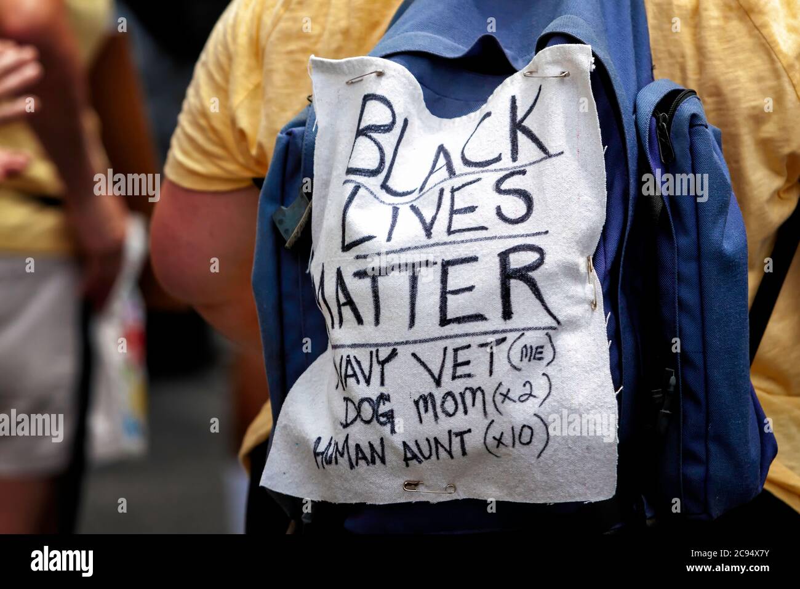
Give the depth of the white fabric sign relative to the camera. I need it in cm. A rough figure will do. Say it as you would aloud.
Ninety-seven centimetres
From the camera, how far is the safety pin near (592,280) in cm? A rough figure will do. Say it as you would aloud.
Ninety-seven centimetres
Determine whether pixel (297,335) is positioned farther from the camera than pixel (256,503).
No
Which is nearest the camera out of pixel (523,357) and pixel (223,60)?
Pixel (523,357)
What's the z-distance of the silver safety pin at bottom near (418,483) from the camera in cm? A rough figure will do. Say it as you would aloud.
One hundred centimetres
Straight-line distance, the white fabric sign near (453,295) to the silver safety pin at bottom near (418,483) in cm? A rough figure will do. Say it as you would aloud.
Fourteen centimetres
